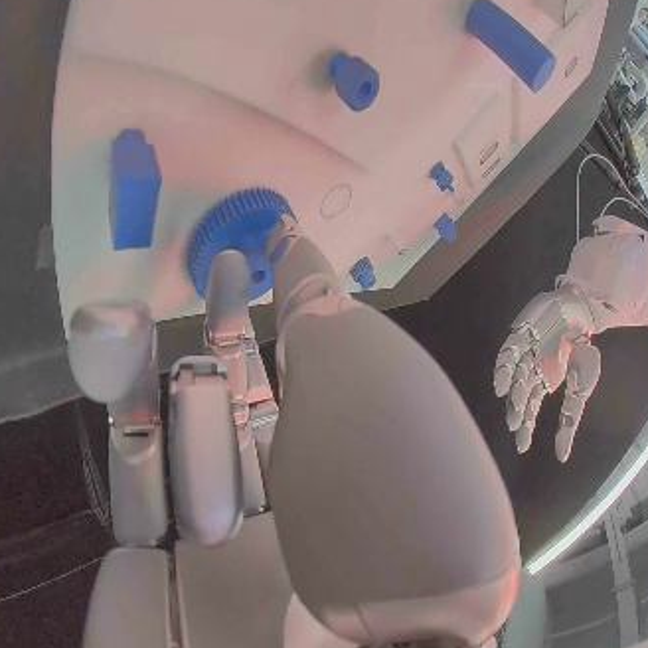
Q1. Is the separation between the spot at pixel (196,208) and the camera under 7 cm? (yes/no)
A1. no

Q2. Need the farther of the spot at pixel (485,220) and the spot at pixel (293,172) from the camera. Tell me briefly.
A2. The spot at pixel (485,220) is the farther one.

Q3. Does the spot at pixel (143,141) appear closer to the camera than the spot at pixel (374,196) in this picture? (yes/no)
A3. yes

